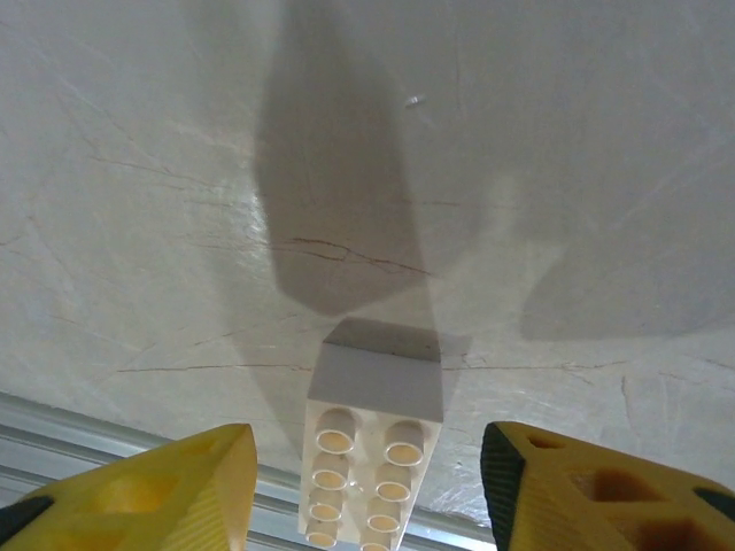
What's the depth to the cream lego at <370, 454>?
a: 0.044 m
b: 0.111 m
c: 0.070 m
b: 0.111 m
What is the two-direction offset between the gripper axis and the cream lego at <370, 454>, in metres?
Right 0.000 m; down 0.016 m
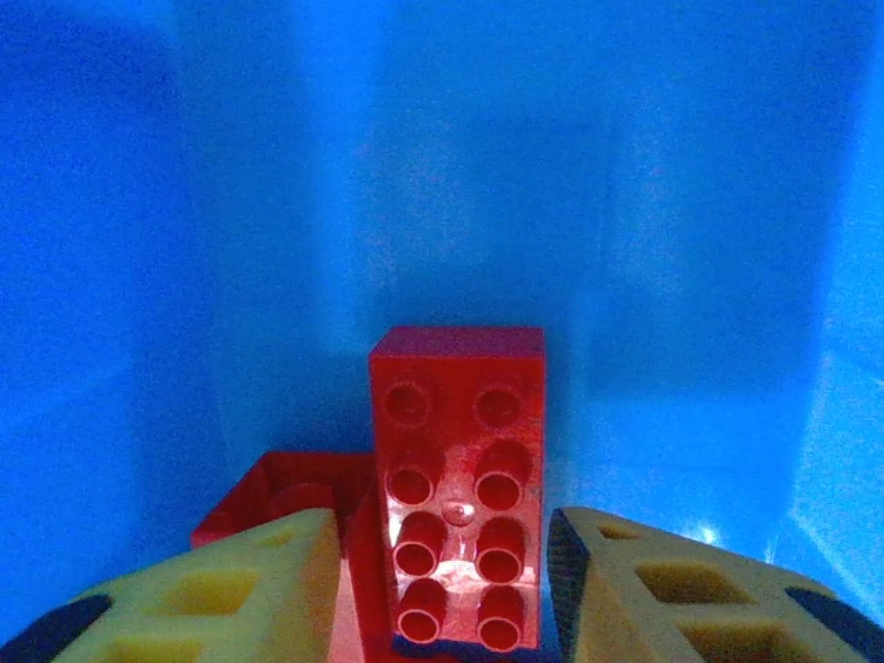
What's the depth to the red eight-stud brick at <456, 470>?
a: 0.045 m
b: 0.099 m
b: 0.099 m
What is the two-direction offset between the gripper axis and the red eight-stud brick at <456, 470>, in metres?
Right 0.002 m; up 0.006 m
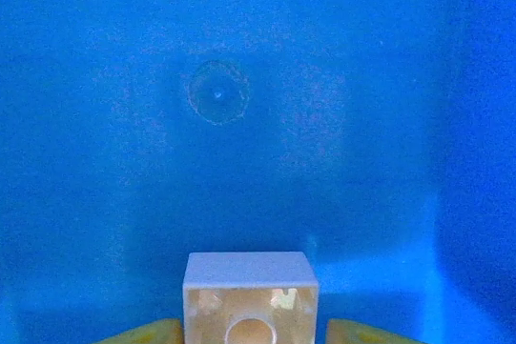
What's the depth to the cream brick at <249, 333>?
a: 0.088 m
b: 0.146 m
a: 0.088 m
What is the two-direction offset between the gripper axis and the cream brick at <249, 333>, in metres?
Left 0.001 m; up 0.005 m
